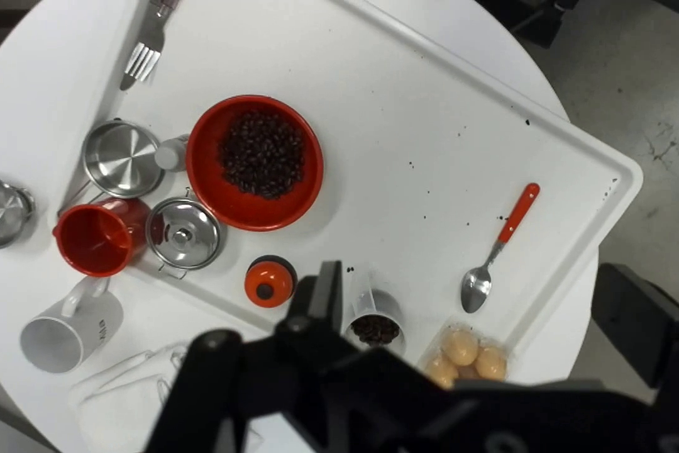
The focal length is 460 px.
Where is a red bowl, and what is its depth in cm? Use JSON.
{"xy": [251, 212], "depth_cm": 59.8}
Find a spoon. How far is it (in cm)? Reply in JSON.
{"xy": [475, 285], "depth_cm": 63.3}
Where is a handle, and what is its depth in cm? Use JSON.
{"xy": [531, 190], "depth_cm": 59.6}
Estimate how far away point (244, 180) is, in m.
0.603
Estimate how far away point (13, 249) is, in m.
0.651
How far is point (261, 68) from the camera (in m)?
0.573
